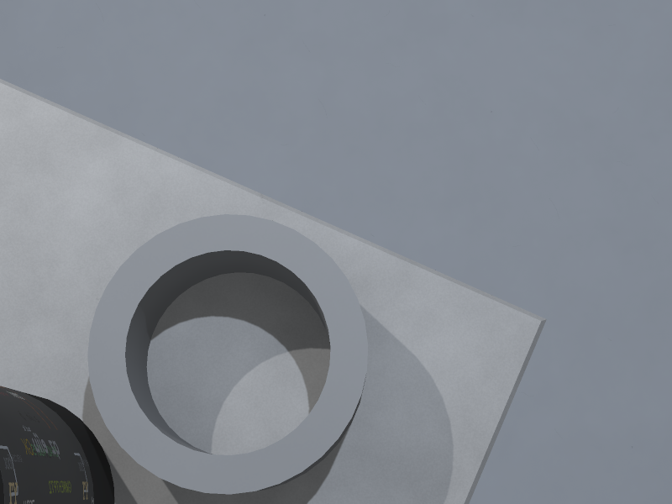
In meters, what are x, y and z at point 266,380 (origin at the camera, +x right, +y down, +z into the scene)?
(-0.028, 0.052, 0.481)

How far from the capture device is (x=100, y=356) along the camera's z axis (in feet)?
1.427

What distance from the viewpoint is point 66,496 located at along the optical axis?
39.2 centimetres

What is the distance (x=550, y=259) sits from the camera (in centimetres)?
112.6

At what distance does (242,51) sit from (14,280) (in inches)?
28.03

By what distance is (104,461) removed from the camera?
468 millimetres

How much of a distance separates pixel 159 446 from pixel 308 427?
5.5 centimetres

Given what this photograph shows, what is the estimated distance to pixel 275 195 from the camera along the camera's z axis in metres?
1.140

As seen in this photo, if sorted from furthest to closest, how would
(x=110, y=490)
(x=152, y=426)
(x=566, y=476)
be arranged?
(x=566, y=476), (x=110, y=490), (x=152, y=426)

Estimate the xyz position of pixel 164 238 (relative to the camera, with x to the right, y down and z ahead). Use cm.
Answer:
(-6.5, -0.5, 44.3)

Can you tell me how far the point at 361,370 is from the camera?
43.3 cm

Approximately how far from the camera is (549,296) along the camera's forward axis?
1119 mm

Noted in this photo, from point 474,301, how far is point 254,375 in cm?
9.6

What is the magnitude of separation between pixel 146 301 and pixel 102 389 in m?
0.038

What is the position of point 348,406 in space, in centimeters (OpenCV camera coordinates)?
(0.4, 5.7, 43.1)

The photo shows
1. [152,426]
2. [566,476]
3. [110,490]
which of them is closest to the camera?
[152,426]

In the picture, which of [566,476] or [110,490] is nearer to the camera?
[110,490]

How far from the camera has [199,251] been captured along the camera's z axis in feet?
1.451

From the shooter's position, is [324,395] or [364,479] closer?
[324,395]

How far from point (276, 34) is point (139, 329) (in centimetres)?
75.6

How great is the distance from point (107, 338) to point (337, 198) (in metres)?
0.713

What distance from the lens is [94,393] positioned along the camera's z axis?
432 millimetres

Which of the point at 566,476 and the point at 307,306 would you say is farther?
the point at 566,476
